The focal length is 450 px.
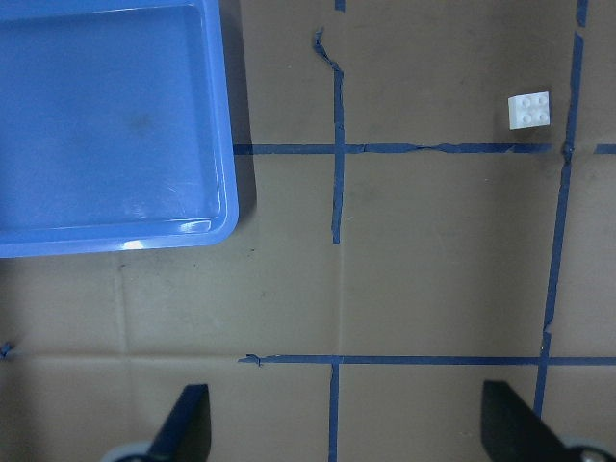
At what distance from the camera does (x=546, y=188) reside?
471mm

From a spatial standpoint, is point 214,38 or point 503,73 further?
point 503,73

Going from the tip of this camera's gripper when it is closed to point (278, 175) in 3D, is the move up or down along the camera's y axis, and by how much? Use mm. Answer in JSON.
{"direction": "up", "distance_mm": 118}

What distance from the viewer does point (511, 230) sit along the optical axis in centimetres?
48.1

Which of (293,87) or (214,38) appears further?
(293,87)

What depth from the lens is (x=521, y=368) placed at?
0.512 m

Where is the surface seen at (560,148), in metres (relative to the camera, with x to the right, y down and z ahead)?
(0.261, -0.087, 0.463)

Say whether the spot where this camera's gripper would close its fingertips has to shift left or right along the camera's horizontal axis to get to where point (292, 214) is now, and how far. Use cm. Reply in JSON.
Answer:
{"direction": "left", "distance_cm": 3.1}

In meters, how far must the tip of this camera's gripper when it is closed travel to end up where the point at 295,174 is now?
0.336

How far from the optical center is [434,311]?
0.501 m

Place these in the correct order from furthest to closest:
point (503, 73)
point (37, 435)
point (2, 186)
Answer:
point (37, 435) > point (2, 186) > point (503, 73)

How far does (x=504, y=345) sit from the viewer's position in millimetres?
507

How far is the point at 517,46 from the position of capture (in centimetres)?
44.5

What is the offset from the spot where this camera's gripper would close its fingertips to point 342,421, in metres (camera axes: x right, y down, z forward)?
(0.027, 0.166, 0.369)

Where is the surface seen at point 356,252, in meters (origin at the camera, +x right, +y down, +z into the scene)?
(0.052, 0.022, 0.489)

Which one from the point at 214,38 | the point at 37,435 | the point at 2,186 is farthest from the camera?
the point at 37,435

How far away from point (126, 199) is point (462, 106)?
1.203ft

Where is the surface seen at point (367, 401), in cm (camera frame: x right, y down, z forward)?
(6.8, 19.9, 52.4)

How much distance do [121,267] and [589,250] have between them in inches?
20.21

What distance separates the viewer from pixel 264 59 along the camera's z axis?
0.452m

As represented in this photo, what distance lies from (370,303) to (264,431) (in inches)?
7.99

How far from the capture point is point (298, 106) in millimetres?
460

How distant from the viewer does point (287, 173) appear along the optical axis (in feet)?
1.554

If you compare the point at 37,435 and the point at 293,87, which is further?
the point at 37,435

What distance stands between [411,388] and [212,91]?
0.396 metres

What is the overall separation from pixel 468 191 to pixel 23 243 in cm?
47.2

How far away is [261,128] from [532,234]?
31.2cm
